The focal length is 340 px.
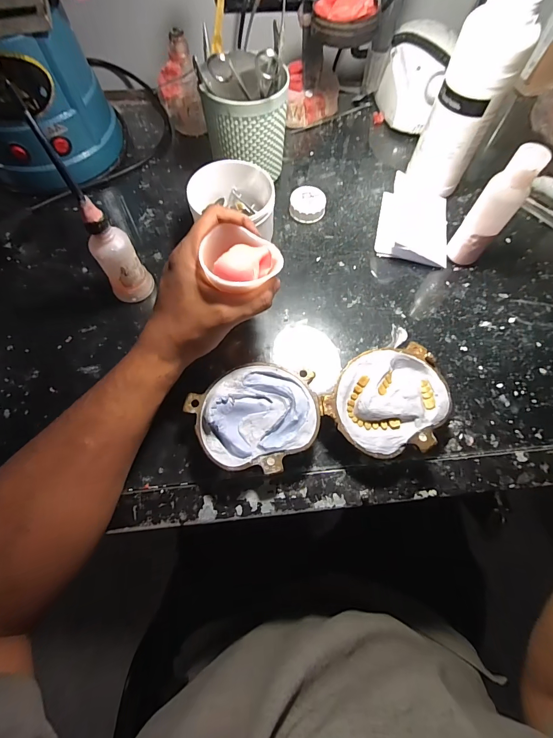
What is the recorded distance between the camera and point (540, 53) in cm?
51.2

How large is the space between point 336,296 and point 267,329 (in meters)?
0.090

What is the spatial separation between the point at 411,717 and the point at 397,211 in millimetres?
475

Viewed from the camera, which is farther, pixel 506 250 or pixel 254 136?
pixel 506 250

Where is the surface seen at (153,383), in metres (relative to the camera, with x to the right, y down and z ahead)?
(-0.098, 0.012, 0.268)

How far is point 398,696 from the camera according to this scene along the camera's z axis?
0.776 ft

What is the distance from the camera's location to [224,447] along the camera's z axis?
28.5cm

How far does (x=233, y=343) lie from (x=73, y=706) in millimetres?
1018

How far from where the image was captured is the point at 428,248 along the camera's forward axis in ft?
1.327

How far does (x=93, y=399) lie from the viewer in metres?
0.256

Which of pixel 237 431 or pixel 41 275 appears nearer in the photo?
pixel 237 431

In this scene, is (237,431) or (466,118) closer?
(237,431)

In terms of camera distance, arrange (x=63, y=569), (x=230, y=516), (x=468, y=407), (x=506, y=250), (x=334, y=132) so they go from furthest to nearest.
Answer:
(x=334, y=132)
(x=506, y=250)
(x=468, y=407)
(x=230, y=516)
(x=63, y=569)

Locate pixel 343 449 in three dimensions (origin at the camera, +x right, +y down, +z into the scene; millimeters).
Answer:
(62, 75, 313)

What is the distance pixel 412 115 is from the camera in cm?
46.6

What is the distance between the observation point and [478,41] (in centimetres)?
31.2

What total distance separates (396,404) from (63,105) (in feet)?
1.535

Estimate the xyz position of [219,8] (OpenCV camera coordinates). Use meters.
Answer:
(-0.058, -0.371, 0.347)

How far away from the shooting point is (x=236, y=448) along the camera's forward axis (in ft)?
0.931

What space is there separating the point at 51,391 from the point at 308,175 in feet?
1.331

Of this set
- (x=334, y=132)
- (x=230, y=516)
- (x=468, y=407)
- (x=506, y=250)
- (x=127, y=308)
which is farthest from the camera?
(x=334, y=132)

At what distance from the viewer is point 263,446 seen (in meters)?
0.285

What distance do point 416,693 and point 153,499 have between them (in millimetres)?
241
